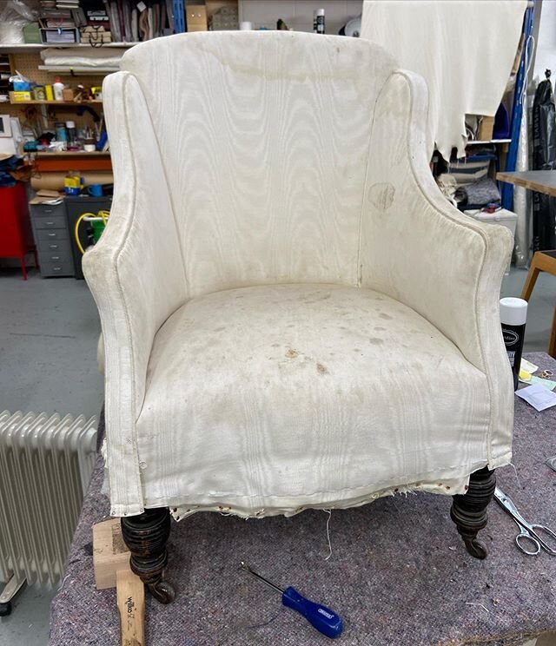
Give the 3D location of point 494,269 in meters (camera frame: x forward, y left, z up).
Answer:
(0.81, -0.33, 0.08)

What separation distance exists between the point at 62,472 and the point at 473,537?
3.00ft

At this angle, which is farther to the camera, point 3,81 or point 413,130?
point 3,81

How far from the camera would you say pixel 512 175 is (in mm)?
2283

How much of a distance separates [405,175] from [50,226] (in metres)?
3.00

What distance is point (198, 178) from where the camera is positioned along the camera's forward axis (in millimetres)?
1159

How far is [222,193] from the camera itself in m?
1.19

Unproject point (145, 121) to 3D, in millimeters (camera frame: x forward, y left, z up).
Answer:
(1027, 257, 390)

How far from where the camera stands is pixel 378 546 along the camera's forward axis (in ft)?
3.18

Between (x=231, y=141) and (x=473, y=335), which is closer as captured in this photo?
(x=473, y=335)

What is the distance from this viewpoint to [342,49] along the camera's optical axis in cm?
113

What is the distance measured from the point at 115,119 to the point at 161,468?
0.62m

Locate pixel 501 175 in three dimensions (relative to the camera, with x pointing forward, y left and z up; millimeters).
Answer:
(2305, -973, 641)

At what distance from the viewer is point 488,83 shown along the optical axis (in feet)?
9.08

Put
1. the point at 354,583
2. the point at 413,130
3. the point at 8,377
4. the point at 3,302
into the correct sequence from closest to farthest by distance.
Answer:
the point at 354,583 < the point at 413,130 < the point at 8,377 < the point at 3,302

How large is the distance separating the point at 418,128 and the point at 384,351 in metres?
0.51

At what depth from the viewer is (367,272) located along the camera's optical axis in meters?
1.20

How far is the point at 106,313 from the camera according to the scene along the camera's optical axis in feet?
2.47

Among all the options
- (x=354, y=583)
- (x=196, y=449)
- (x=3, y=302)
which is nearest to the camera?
(x=196, y=449)

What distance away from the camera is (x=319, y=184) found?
1.22 meters

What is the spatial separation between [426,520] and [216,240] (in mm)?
729

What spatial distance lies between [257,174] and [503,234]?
590mm

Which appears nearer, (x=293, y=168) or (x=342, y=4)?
(x=293, y=168)
